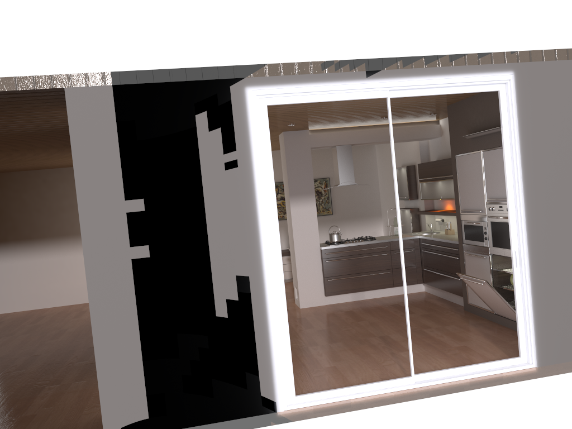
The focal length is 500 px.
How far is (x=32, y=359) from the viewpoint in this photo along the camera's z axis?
20.4 feet

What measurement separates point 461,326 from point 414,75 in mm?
3174

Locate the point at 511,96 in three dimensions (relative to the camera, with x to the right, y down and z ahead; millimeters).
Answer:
(1973, -1034, 4336)

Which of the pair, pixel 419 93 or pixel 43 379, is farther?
pixel 43 379

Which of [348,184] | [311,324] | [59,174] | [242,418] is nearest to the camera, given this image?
[242,418]

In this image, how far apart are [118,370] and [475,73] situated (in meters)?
3.81

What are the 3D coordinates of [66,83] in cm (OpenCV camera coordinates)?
(-163, -97, 368)

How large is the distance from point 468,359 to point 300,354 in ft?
5.67

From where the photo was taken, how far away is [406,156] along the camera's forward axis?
8913mm

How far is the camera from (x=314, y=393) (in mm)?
4101

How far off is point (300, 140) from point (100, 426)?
480cm

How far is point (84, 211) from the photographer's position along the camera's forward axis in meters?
3.73

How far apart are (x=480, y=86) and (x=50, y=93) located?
3.56 meters

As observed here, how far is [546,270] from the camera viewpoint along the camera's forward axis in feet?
14.5

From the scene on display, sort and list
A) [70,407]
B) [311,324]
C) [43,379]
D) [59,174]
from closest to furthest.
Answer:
[70,407] → [43,379] → [311,324] → [59,174]

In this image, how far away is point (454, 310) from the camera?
6608mm

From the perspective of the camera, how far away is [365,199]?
1079cm

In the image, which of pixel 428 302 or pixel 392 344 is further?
pixel 428 302

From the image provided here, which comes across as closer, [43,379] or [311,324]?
[43,379]

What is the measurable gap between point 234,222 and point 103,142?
3.81 ft

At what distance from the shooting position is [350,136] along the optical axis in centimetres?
765

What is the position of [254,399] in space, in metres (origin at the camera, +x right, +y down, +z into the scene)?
(-0.25, 1.49, 3.98)

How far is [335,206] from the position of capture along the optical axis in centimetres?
1067
